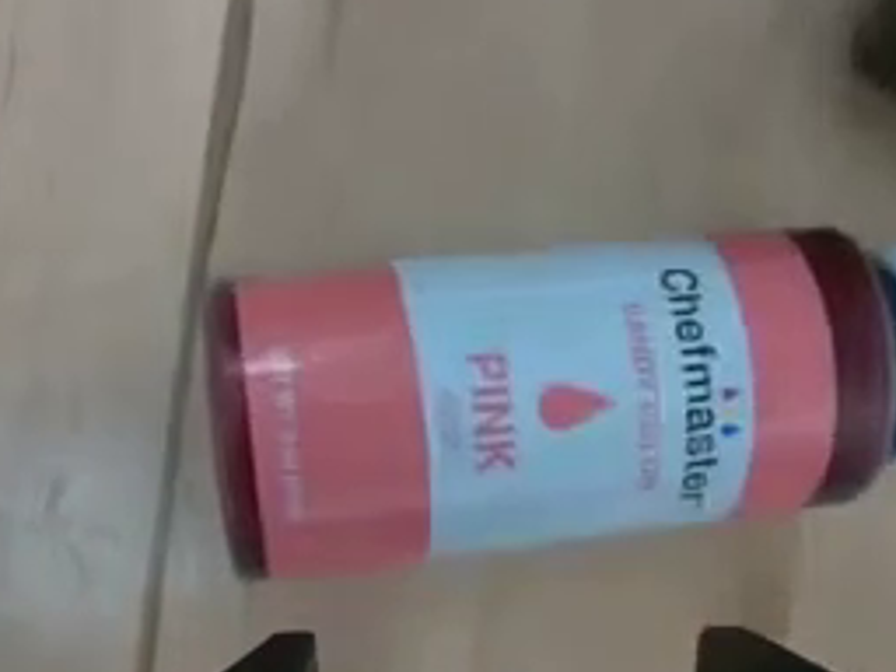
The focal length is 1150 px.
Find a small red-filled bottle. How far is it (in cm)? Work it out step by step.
Pixel: (589, 390)
Edge pixels: (666, 242), (701, 523)
Size in pixels = √((701 − 666)² + (523 − 242)²) = 283 px
Actual size ≈ 3.3 cm
Depth = focal length × actual size / size in pixels = 1150 × 3.3 / 283 = 13.4 cm
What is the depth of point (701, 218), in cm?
16.2
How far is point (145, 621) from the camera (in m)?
0.150
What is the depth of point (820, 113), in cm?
16.4
